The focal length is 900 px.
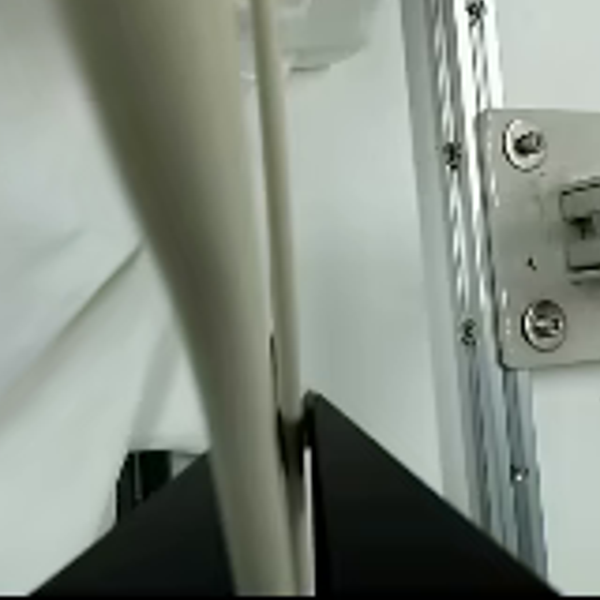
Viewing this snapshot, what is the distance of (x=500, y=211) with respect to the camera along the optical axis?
351 millimetres

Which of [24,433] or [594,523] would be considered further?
[594,523]

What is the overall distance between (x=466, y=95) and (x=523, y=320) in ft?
0.30

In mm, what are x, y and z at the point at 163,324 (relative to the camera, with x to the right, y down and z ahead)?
(-46, 8, 299)

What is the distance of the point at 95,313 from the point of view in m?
0.29

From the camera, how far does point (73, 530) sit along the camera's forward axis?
27.4 centimetres

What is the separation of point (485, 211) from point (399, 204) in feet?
0.11

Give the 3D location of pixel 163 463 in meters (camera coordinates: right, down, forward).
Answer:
(-0.045, 0.054, 0.294)

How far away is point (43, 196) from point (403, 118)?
0.476 feet

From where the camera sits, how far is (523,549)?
1.157ft

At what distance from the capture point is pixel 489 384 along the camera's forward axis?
0.35 m

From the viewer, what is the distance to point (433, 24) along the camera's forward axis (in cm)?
35.8

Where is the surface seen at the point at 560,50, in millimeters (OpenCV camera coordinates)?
(112, -107, 389)

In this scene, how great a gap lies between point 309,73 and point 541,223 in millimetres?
109

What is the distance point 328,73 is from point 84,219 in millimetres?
112

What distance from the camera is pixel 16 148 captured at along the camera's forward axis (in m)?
0.28

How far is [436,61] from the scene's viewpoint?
14.04 inches

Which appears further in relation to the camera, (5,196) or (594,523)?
(594,523)

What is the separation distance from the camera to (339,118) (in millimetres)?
339

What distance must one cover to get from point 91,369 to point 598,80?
0.840 feet
